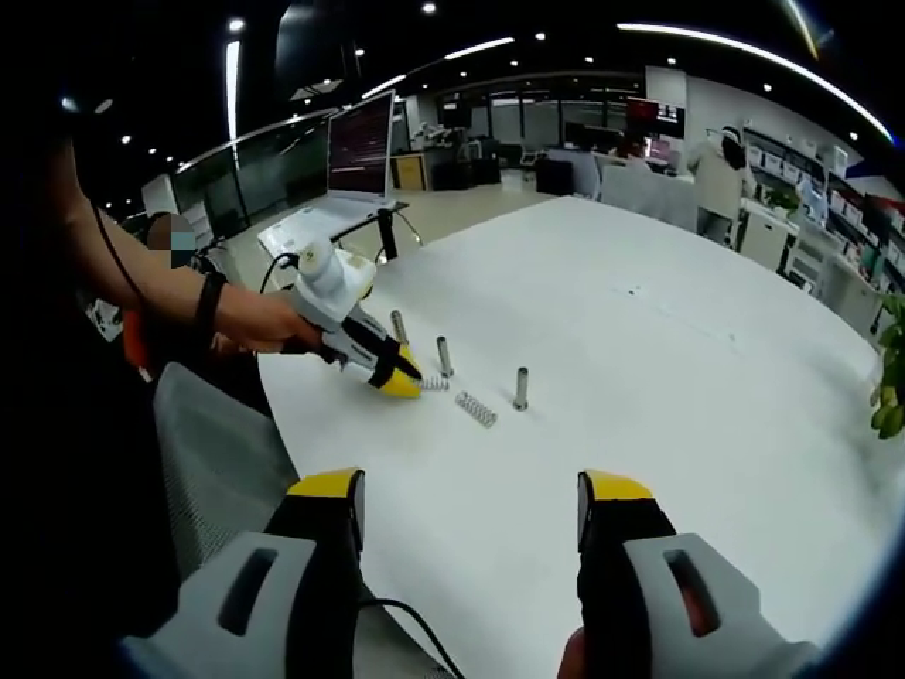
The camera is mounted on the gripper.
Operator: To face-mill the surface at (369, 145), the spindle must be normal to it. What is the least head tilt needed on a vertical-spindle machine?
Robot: 77 degrees
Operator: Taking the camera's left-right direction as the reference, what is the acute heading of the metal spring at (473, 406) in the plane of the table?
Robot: 51 degrees
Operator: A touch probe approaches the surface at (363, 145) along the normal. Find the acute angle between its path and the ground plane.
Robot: 13 degrees
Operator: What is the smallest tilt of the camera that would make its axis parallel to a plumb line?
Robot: 51 degrees
